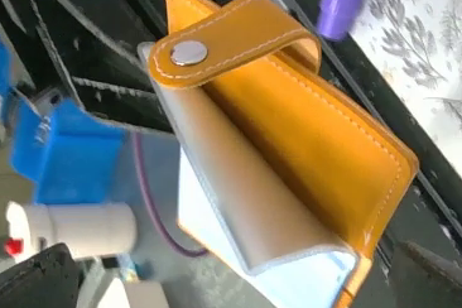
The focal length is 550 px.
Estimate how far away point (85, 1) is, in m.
0.197
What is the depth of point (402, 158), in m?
0.147
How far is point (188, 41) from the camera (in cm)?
15.3
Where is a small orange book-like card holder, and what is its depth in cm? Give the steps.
Position in the image: (296, 168)
Edges: (149, 50), (378, 240)
Size in the image = sqrt((378 - 149)**2 + (240 - 50)**2) = 298 px
Actual size ~ 9.0 cm
Depth = focal length * actual size / size in the image = 550 * 9.0 / 298 = 16.6 cm
